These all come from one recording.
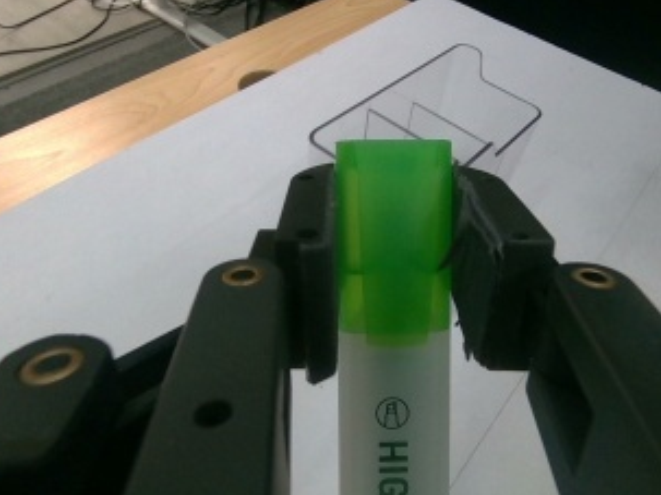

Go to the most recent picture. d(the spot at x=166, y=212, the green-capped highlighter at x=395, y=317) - 9.8 inches
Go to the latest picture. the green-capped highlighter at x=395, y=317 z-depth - 3.7 inches
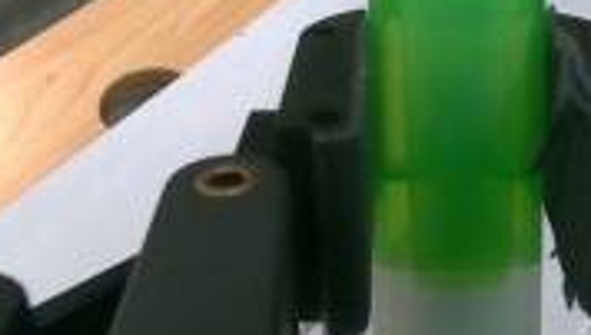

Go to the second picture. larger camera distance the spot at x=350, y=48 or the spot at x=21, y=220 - the spot at x=21, y=220
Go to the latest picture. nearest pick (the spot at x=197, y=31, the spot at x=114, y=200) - the spot at x=114, y=200
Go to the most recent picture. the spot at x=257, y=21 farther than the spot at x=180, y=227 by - 12.5 inches
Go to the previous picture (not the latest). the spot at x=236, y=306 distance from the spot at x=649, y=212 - 14.3 inches
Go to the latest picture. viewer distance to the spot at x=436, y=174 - 3.7 inches
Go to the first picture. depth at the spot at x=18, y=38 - 62.5 inches
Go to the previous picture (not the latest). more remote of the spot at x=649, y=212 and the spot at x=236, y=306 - the spot at x=649, y=212
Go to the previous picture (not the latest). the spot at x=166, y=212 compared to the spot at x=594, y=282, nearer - the spot at x=594, y=282
